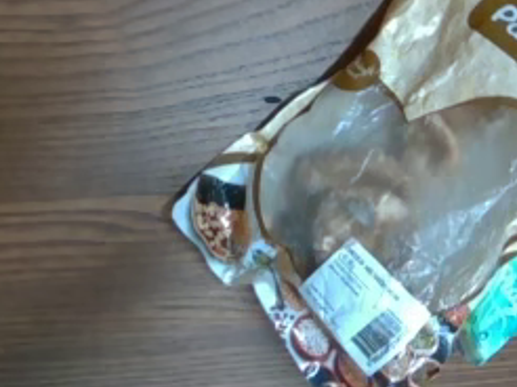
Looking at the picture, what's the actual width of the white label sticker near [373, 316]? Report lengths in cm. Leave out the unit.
4.9
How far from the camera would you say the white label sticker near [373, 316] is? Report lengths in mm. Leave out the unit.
291
